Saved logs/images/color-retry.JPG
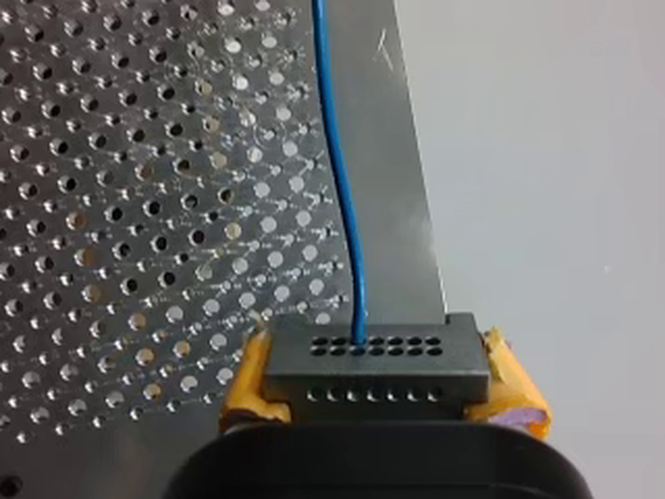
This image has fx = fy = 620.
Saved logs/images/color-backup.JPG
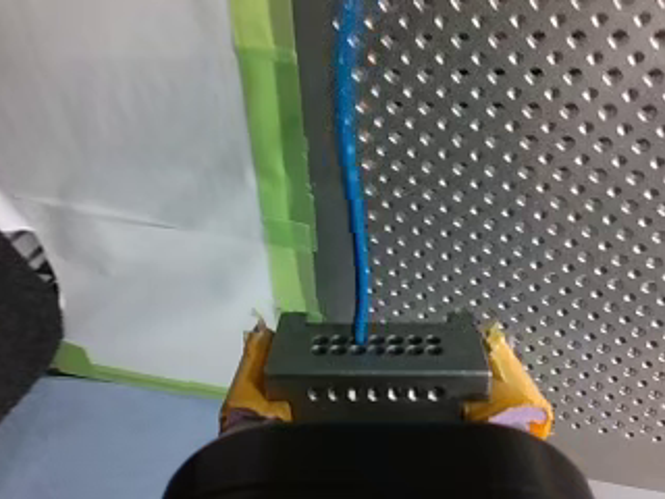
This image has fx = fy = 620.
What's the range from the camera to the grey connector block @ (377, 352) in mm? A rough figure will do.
about 120 millimetres
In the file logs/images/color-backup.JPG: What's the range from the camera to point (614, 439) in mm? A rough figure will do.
about 486 millimetres
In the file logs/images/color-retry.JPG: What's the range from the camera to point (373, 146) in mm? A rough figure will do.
about 357 millimetres
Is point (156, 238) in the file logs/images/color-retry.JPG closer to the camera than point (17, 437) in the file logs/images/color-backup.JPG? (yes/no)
yes
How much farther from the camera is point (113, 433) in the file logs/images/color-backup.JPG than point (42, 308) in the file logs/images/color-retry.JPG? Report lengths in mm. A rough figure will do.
380 millimetres
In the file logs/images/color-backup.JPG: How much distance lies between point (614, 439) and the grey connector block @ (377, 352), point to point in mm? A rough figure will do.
about 445 millimetres
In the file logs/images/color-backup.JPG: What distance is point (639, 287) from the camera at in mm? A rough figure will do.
about 395 millimetres
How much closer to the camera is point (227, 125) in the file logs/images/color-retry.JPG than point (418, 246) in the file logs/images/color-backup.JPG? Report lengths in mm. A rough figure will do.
86 millimetres
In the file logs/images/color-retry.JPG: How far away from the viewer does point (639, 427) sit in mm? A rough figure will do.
about 407 millimetres
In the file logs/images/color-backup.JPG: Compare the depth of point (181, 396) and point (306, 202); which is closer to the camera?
point (306, 202)
